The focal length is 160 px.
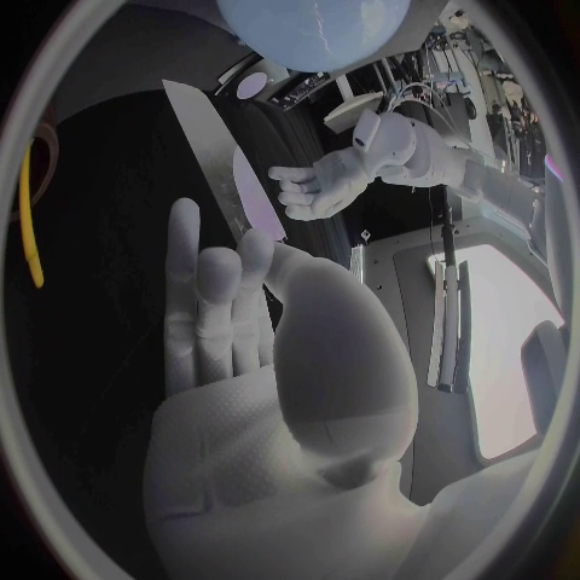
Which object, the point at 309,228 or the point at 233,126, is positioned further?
the point at 309,228

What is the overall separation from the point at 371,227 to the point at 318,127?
5.134ft

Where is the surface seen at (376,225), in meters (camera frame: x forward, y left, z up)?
(2.416, -1.539, 0.867)

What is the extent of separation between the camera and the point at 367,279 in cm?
206.3

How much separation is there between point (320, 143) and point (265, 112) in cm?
150.1

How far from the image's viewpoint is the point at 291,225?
3.536 feet

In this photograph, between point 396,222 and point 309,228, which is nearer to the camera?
point 309,228

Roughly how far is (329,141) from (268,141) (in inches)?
64.82

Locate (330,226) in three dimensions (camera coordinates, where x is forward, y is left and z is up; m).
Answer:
(1.811, -0.530, 0.591)

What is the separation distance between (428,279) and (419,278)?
4.34 inches

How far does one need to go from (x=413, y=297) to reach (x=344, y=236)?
1.289m

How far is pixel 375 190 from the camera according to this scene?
2169 millimetres

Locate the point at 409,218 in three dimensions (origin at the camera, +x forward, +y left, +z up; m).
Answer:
(2.177, -2.088, 0.964)

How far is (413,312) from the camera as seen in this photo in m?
1.405

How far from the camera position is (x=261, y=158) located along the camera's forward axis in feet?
2.820

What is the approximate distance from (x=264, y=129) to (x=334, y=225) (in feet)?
4.313

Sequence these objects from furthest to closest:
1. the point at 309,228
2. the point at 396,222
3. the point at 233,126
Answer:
1. the point at 396,222
2. the point at 309,228
3. the point at 233,126

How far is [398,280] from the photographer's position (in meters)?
1.783

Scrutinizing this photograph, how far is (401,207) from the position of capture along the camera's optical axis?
214.5 cm

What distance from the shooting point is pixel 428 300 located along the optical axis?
1.377m

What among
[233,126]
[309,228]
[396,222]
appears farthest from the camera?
[396,222]

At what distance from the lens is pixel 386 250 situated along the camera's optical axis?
225.4 cm
